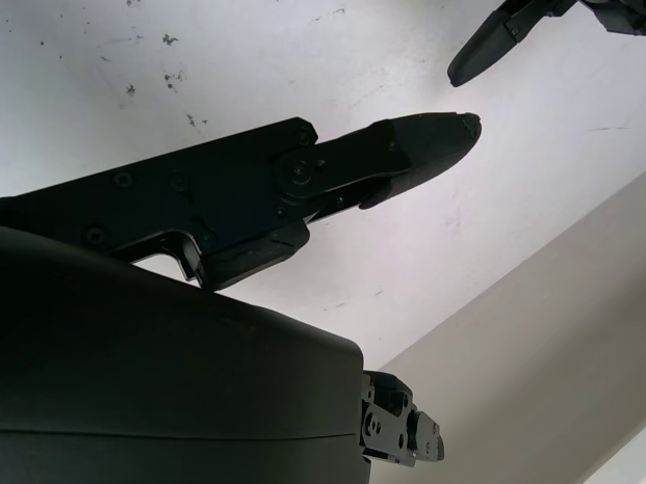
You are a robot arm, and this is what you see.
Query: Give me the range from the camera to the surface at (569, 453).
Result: roughly 56.6 cm
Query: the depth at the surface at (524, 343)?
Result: roughly 61.0 cm
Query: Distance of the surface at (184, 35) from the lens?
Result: roughly 19.8 cm
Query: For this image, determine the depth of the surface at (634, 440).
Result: roughly 52.1 cm
